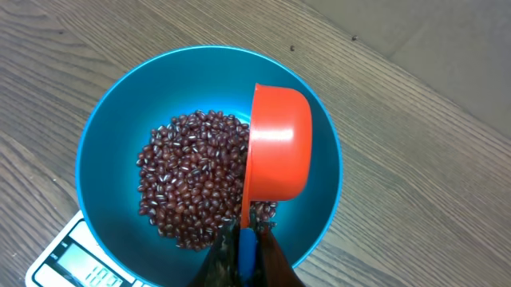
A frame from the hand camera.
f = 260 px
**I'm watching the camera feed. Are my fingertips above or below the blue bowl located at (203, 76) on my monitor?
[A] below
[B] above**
[A]

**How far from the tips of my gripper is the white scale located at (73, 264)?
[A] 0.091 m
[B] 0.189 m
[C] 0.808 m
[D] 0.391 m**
[B]

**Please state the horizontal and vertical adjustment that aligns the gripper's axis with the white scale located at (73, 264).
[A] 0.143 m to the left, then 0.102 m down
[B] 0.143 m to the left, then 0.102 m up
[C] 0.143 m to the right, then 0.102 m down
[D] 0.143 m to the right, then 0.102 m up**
[A]

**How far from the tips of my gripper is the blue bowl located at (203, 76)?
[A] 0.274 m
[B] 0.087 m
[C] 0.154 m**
[C]

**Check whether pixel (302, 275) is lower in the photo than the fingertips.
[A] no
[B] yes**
[B]

